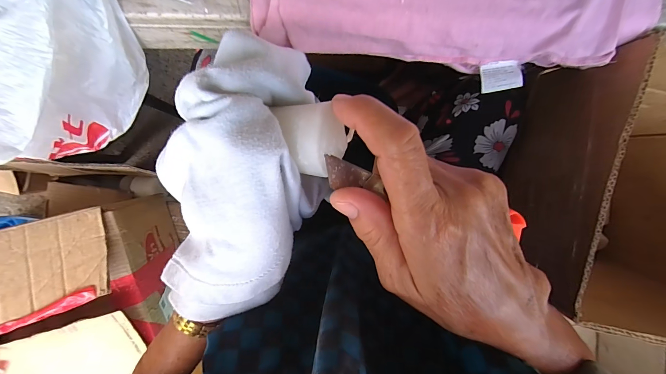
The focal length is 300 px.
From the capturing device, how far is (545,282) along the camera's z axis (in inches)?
6.44

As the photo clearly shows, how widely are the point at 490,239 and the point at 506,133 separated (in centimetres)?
27.1

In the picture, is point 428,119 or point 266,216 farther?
point 428,119

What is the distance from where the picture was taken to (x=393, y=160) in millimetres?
124

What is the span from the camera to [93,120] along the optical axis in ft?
0.863

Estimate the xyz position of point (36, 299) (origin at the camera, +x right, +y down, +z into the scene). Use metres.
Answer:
(-0.414, 0.158, 0.418)

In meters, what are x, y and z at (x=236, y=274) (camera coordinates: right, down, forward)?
(-0.052, 0.047, 0.160)

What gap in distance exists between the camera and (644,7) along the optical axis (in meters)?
0.248

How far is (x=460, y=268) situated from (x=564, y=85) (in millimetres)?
320

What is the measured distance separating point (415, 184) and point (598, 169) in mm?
251

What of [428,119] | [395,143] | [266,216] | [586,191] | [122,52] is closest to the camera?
[395,143]

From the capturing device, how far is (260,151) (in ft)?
0.432

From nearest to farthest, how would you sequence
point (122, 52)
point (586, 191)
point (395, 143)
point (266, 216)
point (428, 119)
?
point (395, 143) → point (266, 216) → point (122, 52) → point (586, 191) → point (428, 119)

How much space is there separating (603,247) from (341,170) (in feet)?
2.330

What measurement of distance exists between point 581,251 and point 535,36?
192 millimetres

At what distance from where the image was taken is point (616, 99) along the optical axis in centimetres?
26.8

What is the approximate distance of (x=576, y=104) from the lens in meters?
0.309

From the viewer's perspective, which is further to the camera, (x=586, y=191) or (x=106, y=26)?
(x=586, y=191)

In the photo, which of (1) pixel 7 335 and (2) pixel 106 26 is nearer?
(2) pixel 106 26

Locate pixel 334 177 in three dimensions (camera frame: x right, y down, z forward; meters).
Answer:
(0.001, -0.005, 0.147)

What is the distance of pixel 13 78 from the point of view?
0.179 m

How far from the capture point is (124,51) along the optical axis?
21.3 centimetres

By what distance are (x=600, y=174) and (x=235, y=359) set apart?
0.327 meters
